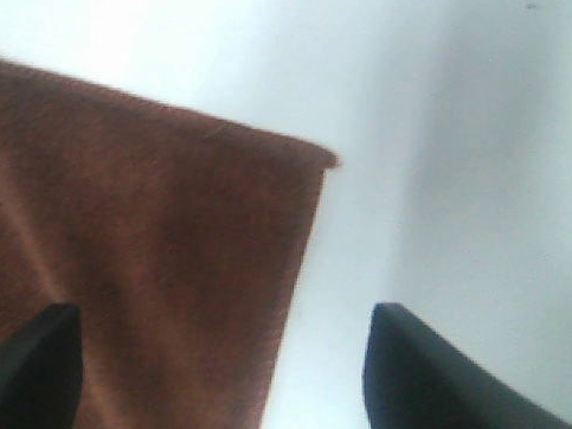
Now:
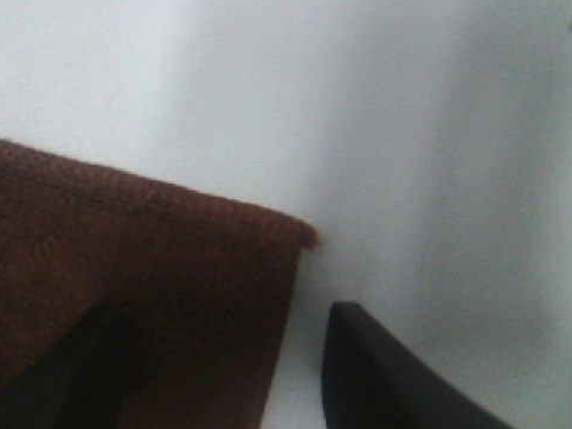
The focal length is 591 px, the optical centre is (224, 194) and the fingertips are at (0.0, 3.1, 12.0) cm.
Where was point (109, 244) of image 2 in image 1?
[188, 164]
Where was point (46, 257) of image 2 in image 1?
[145, 173]
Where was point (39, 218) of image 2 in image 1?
[141, 144]
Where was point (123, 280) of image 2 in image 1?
[197, 190]
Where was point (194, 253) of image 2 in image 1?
[249, 170]
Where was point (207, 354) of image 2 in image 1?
[257, 246]
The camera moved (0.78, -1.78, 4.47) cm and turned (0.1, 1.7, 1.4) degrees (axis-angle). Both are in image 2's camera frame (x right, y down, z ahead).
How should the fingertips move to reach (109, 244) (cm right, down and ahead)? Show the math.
Same point in image 1: (188, 164)
Lens distortion: small
Corrected for the turn = (188, 164) rotated by (-0.1, -1.7, -1.4) degrees = (170, 166)
Disparity in y = 166 - 244 = -78 px
Pixels from centre = 166 - 194 = -28 px
Depth = (focal length * move down - pixels from centre * move ahead) / disparity = (591 * (-1.78) - (-28) * 4.47) / (-78) = (-1051.98 - (-125.16)) / (-78) = -926.82 / (-78) = 11.9 cm
Right of the camera = (x - centre x) * depth / focal length = (109 - 224) * 11.9 / 591 = -2.3 cm
Down from the camera = (y - centre y) * depth / focal length = (244 - 194) * 11.9 / 591 = 1.0 cm
From the fingertips = (right, down, depth) - fingertips = (-2.3, 1.0, 11.9) - (0.0, 3.1, 12.0) = (-2.3, -2.1, -0.1) cm
Would the fingertips close on that exact spot? no
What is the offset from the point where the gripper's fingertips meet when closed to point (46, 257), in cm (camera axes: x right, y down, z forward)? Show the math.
Same point in image 1: (145, 173)
Lens distortion: small
Corrected for the turn = (145, 173) rotated by (-0.1, -1.7, -1.4) degrees = (127, 176)
Disparity in x = 127 - 46 = 81 px
Pixels from centre = 127 - 224 = -97 px
Depth = (focal length * move right - pixels from centre * move ahead) / disparity = (591 * 0.78 - (-97) * 4.47) / 81 = (460.98 - (-433.59)) / 81 = 894.57 / 81 = 11.0 cm
Right of the camera = (x - centre x) * depth / focal length = (46 - 224) * 11.0 / 591 = -3.3 cm
Down from the camera = (y - centre y) * depth / focal length = (257 - 194) * 11.0 / 591 = 1.2 cm
From the fingertips = (right, down, depth) - fingertips = (-3.3, 1.2, 11.0) - (0.0, 3.1, 12.0) = (-3.3, -1.9, -1.0) cm
Would the fingertips close on that exact spot? no
